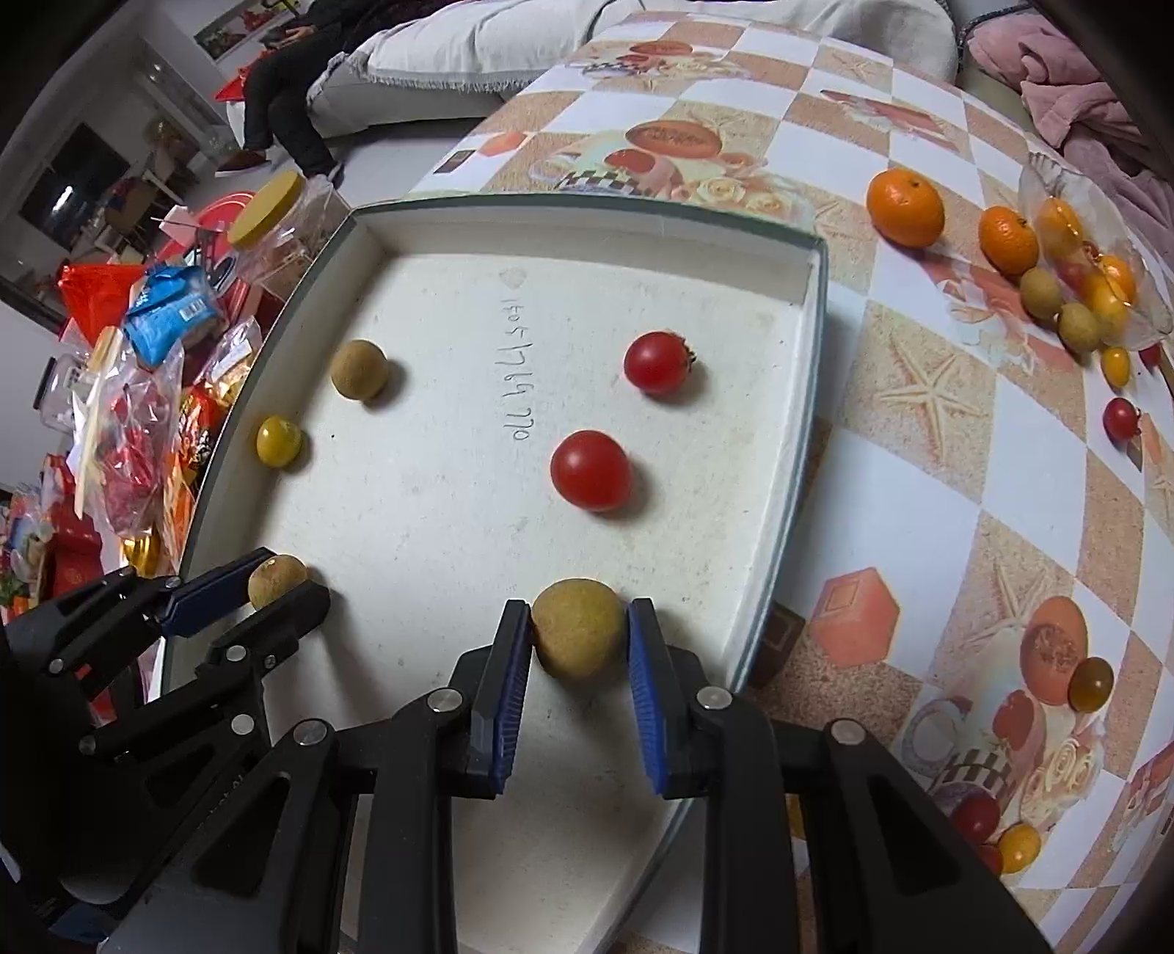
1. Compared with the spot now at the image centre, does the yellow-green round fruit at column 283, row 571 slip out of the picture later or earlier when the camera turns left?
later
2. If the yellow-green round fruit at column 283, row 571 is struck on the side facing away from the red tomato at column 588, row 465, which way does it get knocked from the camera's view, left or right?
right
